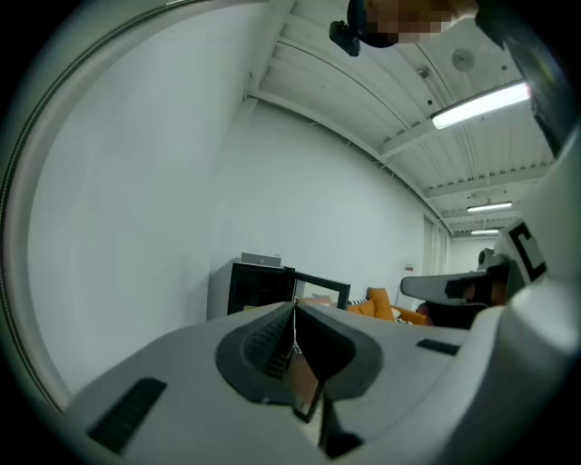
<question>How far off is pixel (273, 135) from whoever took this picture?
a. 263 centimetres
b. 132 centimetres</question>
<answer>b</answer>
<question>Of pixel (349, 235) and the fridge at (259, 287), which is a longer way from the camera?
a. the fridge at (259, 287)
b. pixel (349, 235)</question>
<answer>b</answer>
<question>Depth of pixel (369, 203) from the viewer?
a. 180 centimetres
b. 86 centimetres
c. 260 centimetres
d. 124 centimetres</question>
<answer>a</answer>
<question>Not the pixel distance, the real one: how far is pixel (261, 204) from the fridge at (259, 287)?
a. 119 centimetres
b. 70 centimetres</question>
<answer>b</answer>
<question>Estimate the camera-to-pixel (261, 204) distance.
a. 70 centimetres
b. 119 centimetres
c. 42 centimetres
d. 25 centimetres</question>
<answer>b</answer>
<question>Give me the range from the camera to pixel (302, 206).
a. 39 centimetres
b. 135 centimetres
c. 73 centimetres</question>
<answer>b</answer>
